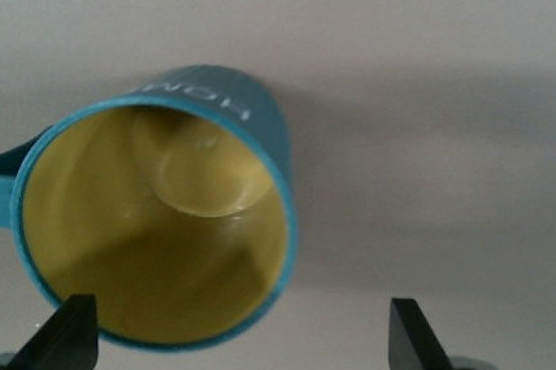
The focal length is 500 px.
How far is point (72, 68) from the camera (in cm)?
23.4
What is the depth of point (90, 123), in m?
0.192
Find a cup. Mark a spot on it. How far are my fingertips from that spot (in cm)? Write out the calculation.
Where the fingertips would meet: at (248, 309), depth ≈ 16.4 cm
Cup: at (150, 203), depth ≈ 24.0 cm
Forward = object depth − fingertip depth = 24.0 − 16.4 = 7.6 cm
Right of the fingertips ≈ -5.2 cm
Down from the fingertips ≈ -2.3 cm
Total distance = √(forward² + right² + down²) = √(7.6² + (-5.2)² + (-2.3)²) = 9.5 cm
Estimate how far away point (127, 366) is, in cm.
27.4
